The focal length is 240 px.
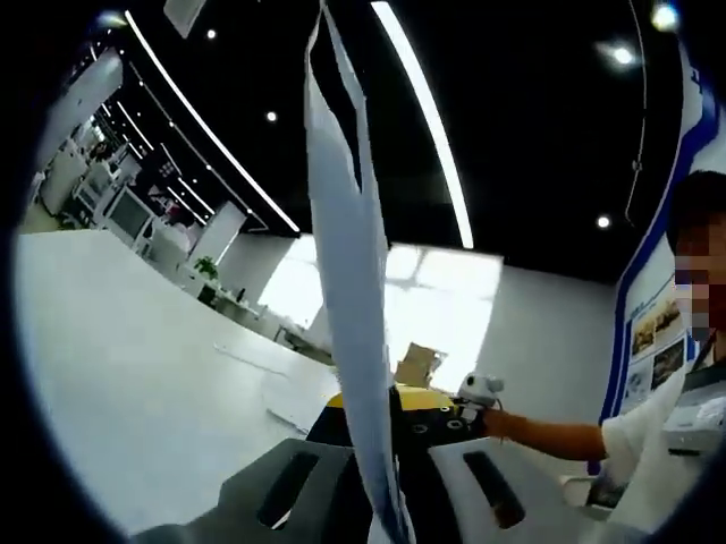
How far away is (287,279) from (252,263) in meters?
1.66

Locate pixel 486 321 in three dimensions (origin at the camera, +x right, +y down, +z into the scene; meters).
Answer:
(1.124, 0.542, 2.487)

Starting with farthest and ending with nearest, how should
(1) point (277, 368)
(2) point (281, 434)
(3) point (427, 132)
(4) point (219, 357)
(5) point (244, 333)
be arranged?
(3) point (427, 132), (5) point (244, 333), (1) point (277, 368), (4) point (219, 357), (2) point (281, 434)

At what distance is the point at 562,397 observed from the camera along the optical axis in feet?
5.48

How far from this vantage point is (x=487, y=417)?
0.38m

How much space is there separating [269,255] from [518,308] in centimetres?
500.5

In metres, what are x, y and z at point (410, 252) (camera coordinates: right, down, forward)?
(0.357, -0.306, 3.508)

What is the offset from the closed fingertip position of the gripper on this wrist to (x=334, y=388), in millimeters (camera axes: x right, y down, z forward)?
(-186, 369, 662)

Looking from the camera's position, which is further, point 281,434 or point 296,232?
point 296,232

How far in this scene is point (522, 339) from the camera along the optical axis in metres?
2.19

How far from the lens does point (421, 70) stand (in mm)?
1177

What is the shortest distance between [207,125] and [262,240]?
355.7 centimetres

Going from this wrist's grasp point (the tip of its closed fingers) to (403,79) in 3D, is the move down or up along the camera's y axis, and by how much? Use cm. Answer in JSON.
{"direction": "up", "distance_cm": 183.6}

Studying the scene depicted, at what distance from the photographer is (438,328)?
2690 millimetres

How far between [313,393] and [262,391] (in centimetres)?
22.4

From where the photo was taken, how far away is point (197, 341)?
35.6 cm

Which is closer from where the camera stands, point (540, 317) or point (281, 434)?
point (281, 434)

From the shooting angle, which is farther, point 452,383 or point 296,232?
point 296,232

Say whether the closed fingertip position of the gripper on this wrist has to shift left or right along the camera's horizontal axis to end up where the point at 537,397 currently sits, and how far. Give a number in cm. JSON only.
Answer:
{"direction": "right", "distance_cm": 151.0}

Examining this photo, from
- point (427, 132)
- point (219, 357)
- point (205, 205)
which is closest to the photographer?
point (219, 357)

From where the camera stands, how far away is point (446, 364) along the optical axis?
94.87 inches

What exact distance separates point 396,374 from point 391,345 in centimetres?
107.9

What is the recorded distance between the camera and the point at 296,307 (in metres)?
3.76

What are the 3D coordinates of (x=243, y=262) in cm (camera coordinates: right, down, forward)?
(-367.9, -27.3, 539.8)

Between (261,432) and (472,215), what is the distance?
10.005 feet

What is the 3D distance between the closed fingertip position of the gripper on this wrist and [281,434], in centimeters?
22.3

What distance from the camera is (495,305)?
8.342 feet
